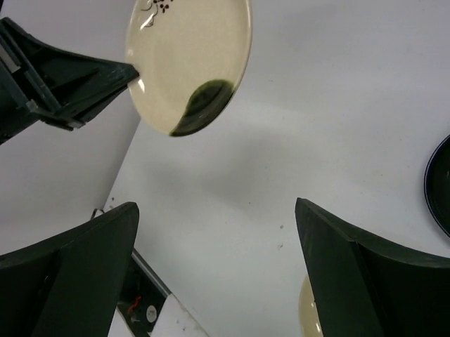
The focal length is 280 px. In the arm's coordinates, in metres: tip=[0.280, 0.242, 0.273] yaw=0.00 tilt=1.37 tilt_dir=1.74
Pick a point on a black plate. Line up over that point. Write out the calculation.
Black plate: pixel (438, 168)
Spot straight below the gripper: (360, 254)
Gap right in the image ≈ 0.096 m
Gap up in the image ≈ 0.073 m
Image right, in the arm's axes = (cos(yaw), sin(yaw)) = (cos(0.00), sin(0.00)) = (1.000, 0.000)
Image up, in the arm's axes = (-sin(yaw), cos(yaw)) = (0.000, 1.000)
Move = gap right × image right + gap up × image up = 0.096 × (1.000, 0.000) + 0.073 × (0.000, 1.000) = (0.096, 0.073) m
Target = tip + move = (0.280, 0.242) + (0.096, 0.073) = (0.376, 0.315) m
Length of the move = √(0.096² + 0.073²) = 0.121 m
Lined up already (within 0.02 m)? 0.121 ≥ 0.02, so no
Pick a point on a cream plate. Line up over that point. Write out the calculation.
Cream plate: pixel (188, 47)
Spot straight below the gripper: (360, 254)
Gap right in the image ≈ -0.040 m
Gap up in the image ≈ 0.153 m
Image right, in the arm's axes = (cos(yaw), sin(yaw)) = (cos(0.00), sin(0.00)) = (1.000, 0.000)
Image up, in the arm's axes = (-sin(yaw), cos(yaw)) = (0.000, 1.000)
Move = gap right × image right + gap up × image up = -0.040 × (1.000, 0.000) + 0.153 × (0.000, 1.000) = (-0.040, 0.153) m
Target = tip + move = (0.280, 0.242) + (-0.040, 0.153) = (0.240, 0.395) m
Length of the move = √((-0.040)² + 0.153²) = 0.158 m
Lined up already (within 0.02 m)? 0.158 ≥ 0.02, so no
